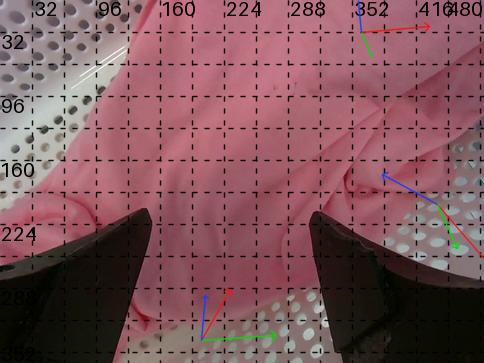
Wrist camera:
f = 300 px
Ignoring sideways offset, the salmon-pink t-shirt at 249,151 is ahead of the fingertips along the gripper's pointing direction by 4.8 cm.
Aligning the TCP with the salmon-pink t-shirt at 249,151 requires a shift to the right.
